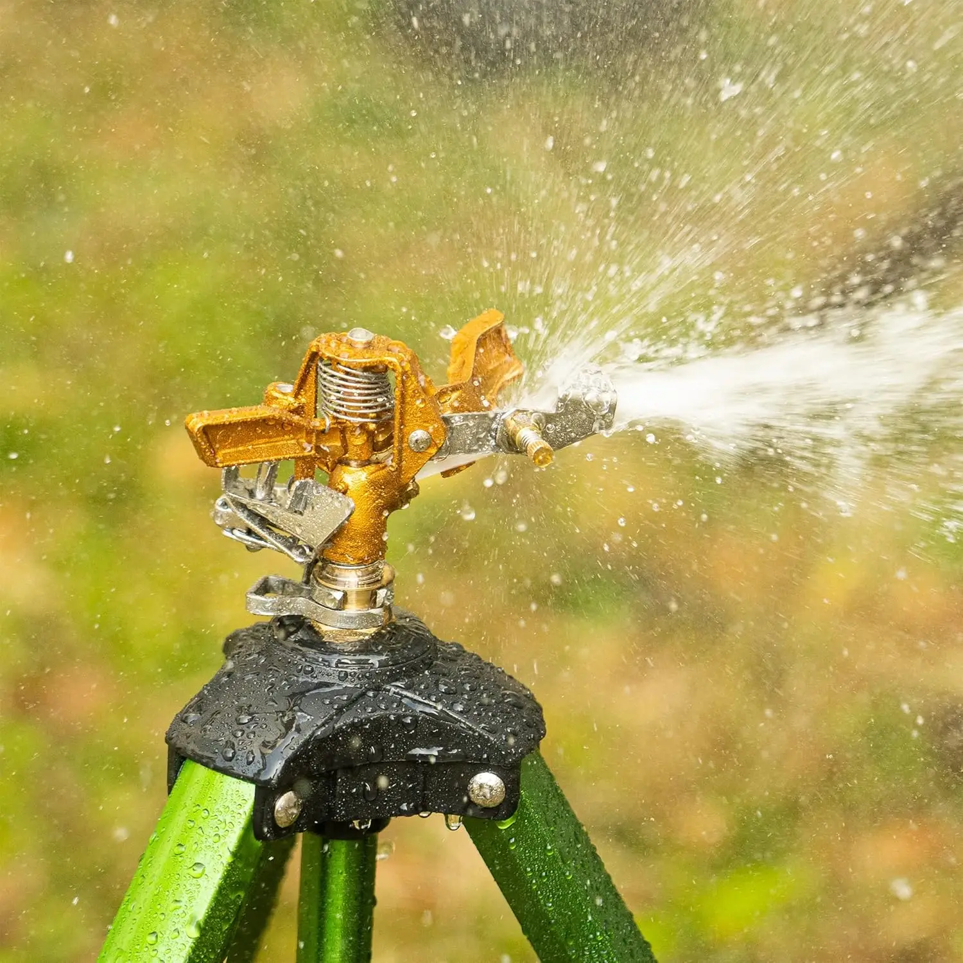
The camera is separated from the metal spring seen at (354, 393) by fifty-one centimetres.
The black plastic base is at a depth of fifty centimetres.
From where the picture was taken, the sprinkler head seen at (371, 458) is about fifty-two centimetres away.
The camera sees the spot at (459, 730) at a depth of fifty-one centimetres.
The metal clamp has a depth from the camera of fifty-two centimetres.
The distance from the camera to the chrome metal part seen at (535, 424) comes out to fifty-one centimetres.
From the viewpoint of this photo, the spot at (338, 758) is fifty centimetres away.
